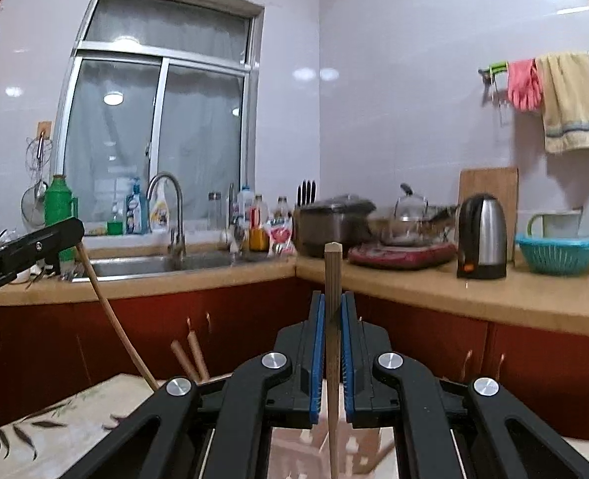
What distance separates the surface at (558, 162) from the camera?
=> roughly 743 mm
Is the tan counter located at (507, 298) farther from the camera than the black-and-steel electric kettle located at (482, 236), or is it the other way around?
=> the black-and-steel electric kettle
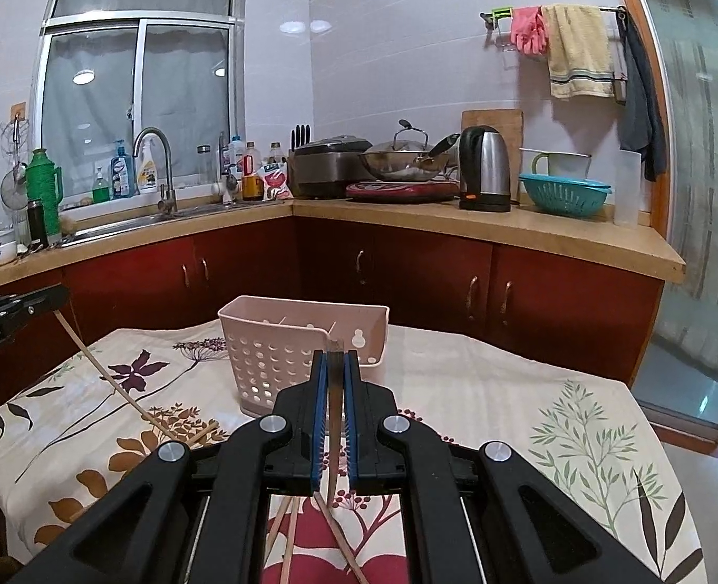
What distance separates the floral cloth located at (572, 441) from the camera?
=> roughly 307 mm
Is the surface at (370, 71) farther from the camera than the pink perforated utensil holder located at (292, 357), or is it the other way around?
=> the surface at (370, 71)
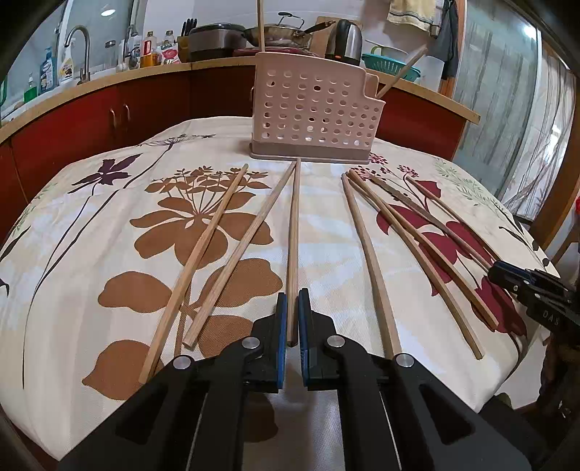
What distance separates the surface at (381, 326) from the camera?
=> roughly 124 mm
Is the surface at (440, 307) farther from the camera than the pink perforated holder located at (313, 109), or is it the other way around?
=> the pink perforated holder located at (313, 109)
